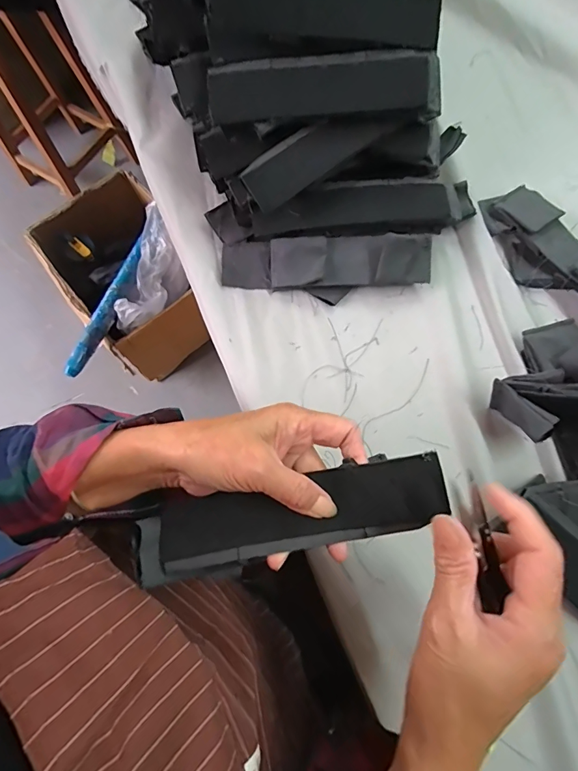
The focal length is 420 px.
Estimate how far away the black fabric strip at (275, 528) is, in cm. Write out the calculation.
Opposite edges: (138, 546), (446, 489)
Physical size ≈ 19.7 cm
Size in the image = √((446 - 138)² + (546 - 489)²) = 313 px
Distance = focal length × physical size / size in the image = 420 × 19.7 / 313 = 26.4 cm
